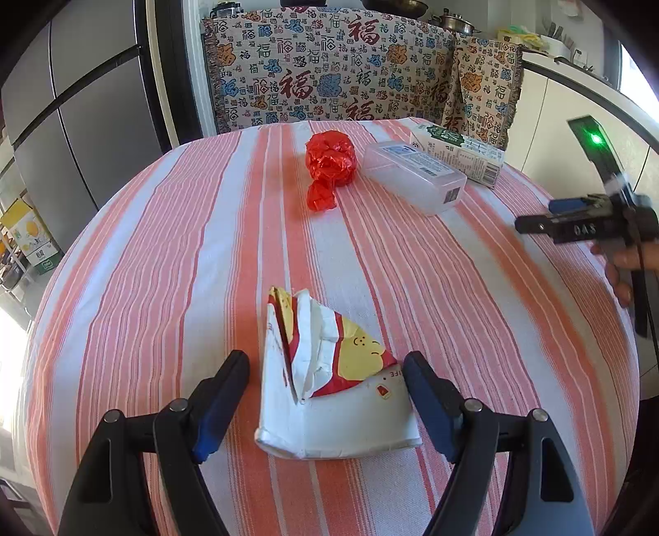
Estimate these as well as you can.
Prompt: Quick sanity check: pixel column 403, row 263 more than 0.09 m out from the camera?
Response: Yes.

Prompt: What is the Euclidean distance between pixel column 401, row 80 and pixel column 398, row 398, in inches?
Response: 41.0 in.

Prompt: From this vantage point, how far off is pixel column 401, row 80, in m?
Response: 0.692 m.

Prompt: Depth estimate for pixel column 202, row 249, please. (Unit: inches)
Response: 6.5 in.

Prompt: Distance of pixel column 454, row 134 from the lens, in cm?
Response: 24.4 cm.

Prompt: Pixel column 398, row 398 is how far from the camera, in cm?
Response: 10.1 cm.

